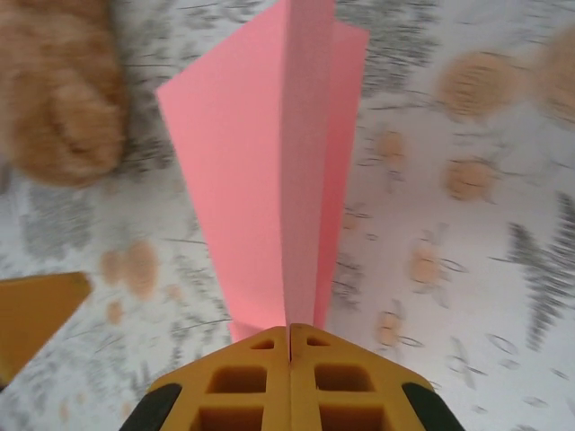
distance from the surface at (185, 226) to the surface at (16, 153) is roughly 11.7 cm
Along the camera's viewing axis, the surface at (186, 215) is 24.8 cm out.
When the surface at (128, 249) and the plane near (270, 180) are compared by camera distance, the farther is the surface at (128, 249).
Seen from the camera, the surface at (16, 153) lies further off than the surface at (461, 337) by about 7.6 cm.
